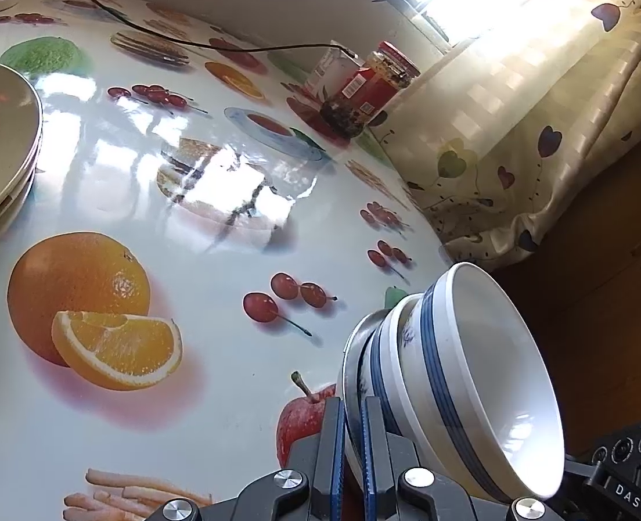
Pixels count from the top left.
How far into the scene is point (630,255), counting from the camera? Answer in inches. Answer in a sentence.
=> Point (630,255) is at a depth of 27.9 in.
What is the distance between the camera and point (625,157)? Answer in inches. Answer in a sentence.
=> The z-distance from the camera to point (625,157) is 29.2 in.
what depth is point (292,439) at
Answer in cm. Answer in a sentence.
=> Looking through the camera, point (292,439) is about 14.3 cm away.
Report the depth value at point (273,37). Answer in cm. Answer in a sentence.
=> Point (273,37) is at a depth of 52.6 cm.
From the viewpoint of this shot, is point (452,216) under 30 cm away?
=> no
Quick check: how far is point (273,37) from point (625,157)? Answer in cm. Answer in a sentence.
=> Going straight from point (273,37) to point (625,157) covers 99.2 cm.
